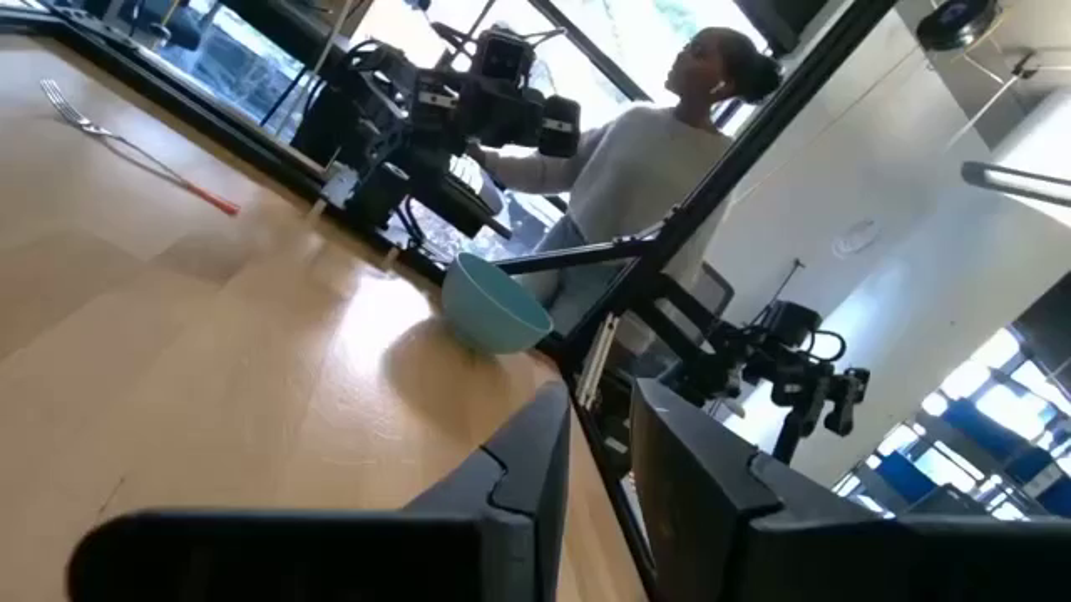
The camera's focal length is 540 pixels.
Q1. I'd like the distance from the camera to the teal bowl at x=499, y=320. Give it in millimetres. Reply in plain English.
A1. The teal bowl at x=499, y=320 has a depth from the camera of 635 mm.

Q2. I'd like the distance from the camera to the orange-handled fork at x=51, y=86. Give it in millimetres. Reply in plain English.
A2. The orange-handled fork at x=51, y=86 has a depth from the camera of 479 mm.

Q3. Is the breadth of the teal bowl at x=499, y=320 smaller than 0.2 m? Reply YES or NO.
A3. YES

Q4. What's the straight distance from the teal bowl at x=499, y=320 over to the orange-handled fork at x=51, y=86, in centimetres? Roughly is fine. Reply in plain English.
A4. The real-world distance between the teal bowl at x=499, y=320 and the orange-handled fork at x=51, y=86 is approximately 47 cm.

